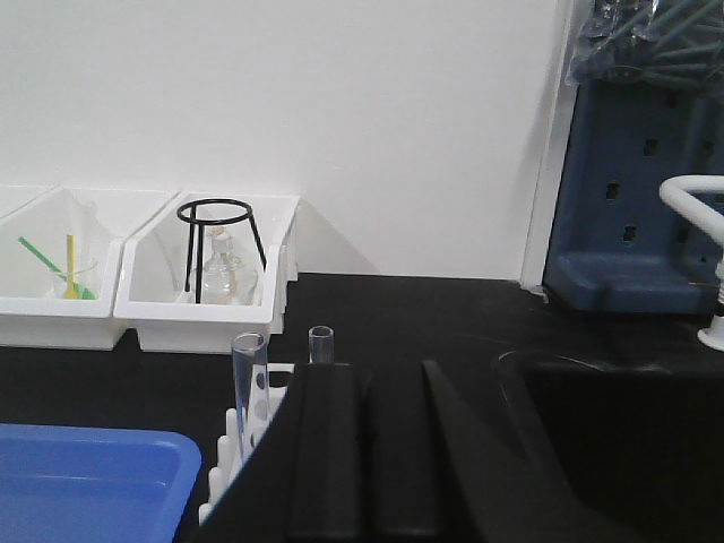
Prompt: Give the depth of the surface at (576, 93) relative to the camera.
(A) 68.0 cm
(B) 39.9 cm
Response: (A) 68.0 cm

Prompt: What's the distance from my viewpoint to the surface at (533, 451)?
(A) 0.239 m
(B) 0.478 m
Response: (B) 0.478 m

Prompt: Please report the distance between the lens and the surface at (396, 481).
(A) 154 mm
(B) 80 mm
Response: (B) 80 mm

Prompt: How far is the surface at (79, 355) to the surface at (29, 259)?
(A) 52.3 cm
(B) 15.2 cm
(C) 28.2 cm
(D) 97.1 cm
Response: (B) 15.2 cm

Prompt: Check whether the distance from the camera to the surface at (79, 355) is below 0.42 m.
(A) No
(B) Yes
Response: (A) No

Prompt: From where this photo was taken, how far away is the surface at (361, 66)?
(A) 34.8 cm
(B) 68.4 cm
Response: (B) 68.4 cm

